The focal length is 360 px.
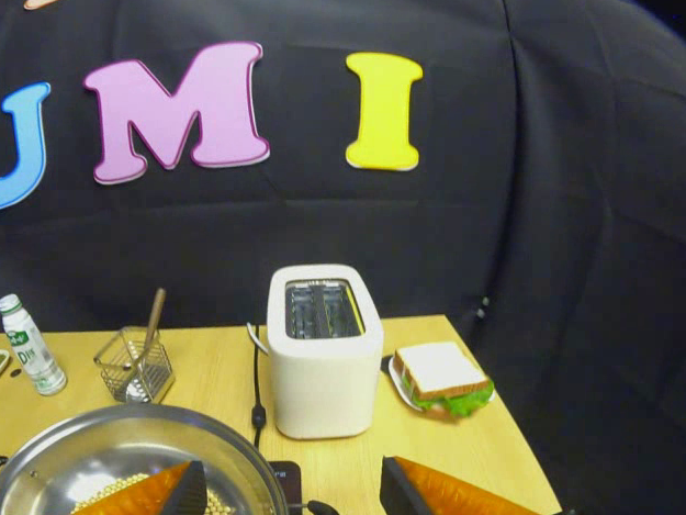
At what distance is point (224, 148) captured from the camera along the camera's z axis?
26.55 inches

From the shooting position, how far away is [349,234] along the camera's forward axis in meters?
0.808

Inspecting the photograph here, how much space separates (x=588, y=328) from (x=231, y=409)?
81.1 centimetres

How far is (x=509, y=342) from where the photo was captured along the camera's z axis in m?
0.907

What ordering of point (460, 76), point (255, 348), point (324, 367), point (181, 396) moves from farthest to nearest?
point (460, 76)
point (255, 348)
point (181, 396)
point (324, 367)

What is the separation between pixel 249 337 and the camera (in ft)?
2.054

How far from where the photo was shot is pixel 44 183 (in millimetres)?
571

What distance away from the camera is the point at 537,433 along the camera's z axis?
785 millimetres

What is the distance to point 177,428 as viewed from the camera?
25.9cm

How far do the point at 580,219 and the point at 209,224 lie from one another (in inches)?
33.77

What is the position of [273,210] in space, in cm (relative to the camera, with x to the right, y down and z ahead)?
(-14.5, -11.8, 74.6)

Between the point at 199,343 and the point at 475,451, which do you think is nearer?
the point at 475,451

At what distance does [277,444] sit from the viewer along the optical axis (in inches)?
15.05

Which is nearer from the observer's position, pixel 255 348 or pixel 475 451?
pixel 475 451

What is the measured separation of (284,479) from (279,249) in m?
0.569

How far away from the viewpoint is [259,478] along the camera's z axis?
0.214 meters

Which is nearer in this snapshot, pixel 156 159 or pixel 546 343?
pixel 156 159

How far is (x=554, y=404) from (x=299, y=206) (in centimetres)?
86.9

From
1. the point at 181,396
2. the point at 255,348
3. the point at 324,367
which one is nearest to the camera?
the point at 324,367

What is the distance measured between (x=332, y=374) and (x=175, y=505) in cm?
27.4

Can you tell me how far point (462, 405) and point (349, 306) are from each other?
212 millimetres

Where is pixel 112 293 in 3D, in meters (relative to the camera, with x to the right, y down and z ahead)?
(-0.540, 0.079, 0.702)

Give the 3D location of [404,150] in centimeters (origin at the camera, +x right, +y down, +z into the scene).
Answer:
(14.5, -27.9, 77.1)
